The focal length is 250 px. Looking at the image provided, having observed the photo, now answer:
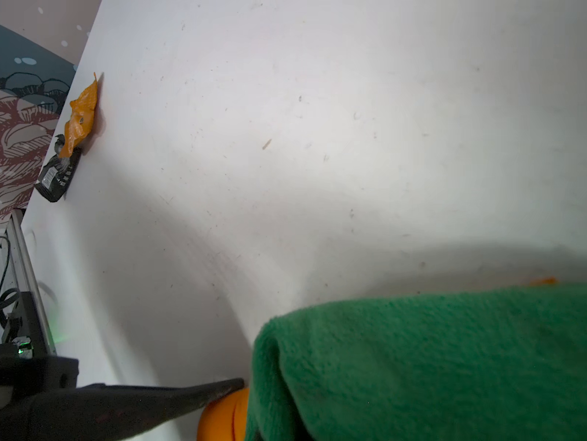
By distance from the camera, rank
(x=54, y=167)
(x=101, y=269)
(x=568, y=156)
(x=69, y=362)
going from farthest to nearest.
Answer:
(x=54, y=167)
(x=101, y=269)
(x=69, y=362)
(x=568, y=156)

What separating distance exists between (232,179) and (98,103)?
0.888ft

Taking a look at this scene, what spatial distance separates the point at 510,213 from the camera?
0.09 meters

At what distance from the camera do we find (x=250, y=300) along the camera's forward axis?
0.432ft

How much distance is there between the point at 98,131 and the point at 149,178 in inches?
5.89

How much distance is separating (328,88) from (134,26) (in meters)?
0.28

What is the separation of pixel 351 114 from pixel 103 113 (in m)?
0.31

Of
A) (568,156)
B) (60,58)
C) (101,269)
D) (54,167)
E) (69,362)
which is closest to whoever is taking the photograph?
(568,156)

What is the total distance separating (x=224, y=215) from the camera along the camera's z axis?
0.15 metres

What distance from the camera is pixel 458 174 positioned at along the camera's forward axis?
3.74 inches

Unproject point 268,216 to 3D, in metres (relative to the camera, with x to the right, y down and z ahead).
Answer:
(-0.014, -0.002, 0.134)

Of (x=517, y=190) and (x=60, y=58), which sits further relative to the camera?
(x=60, y=58)

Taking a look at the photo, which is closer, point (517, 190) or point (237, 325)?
point (517, 190)

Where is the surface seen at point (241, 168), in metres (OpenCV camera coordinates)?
(-0.032, -0.030, 0.149)

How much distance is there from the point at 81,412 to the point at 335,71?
168mm

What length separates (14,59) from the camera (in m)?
0.36

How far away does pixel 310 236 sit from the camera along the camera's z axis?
12.0 cm

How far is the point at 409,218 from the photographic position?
0.10m

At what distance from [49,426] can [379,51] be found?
7.39 inches

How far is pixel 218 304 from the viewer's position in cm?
14.3

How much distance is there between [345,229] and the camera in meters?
0.11

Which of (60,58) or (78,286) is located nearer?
(78,286)

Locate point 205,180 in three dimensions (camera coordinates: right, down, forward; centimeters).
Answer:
(-6.0, -2.6, 16.5)
